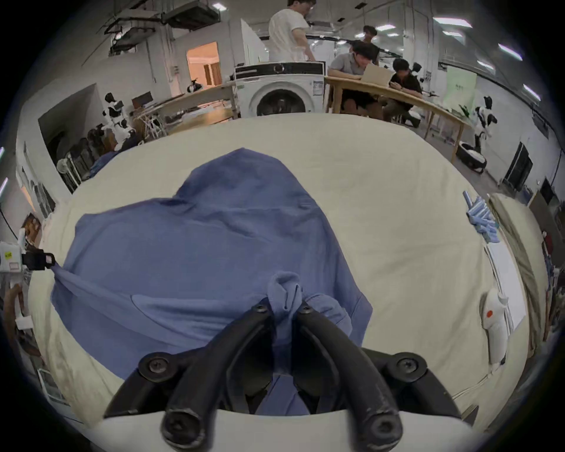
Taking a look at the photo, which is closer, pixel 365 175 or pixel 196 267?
pixel 196 267

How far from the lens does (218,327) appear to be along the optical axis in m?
0.12

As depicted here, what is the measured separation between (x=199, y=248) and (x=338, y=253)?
0.17 m

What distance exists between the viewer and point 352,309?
13.5 centimetres

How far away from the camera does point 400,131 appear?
53.4cm

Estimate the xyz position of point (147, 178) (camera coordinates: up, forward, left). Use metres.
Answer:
(0.131, 0.354, 0.376)

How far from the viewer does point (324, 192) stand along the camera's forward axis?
10.56 inches

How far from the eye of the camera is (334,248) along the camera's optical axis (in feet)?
0.59

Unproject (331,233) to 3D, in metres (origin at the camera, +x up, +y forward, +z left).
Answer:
(-0.009, 0.194, -0.059)

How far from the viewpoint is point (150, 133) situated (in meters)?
2.94

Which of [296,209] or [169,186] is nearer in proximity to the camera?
[296,209]

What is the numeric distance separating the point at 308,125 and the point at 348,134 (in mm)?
146

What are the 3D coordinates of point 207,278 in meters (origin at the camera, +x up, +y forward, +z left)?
(-0.059, 0.172, 0.085)

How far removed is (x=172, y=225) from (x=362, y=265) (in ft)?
0.88

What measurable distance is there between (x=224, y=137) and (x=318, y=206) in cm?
43.5

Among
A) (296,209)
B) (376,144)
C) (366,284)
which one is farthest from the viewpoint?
(376,144)

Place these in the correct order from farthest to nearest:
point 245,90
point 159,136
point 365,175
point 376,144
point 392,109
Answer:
point 159,136
point 392,109
point 245,90
point 376,144
point 365,175

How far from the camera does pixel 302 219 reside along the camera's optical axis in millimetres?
213

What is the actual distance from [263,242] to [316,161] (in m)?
0.23

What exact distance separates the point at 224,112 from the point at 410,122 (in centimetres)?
367.6

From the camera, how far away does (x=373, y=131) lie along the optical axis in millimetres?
488

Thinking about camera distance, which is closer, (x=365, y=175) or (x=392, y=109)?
(x=365, y=175)

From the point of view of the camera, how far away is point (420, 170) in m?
0.33
